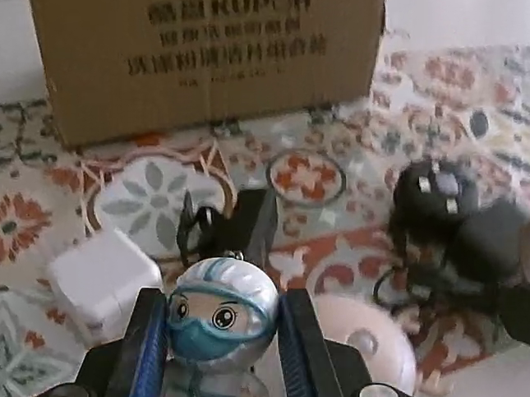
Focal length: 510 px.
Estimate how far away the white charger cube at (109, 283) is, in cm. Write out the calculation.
Actual size: about 4.6 cm
Endpoints: (66, 311), (149, 258)
Apparent size = sqrt((149 - 66)^2 + (311 - 258)^2) = 98 px
Depth = focal length * actual size / apparent size = 510 * 4.6 / 98 = 23.9 cm
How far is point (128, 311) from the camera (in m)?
0.220
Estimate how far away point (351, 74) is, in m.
0.357
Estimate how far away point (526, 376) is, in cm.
20.5
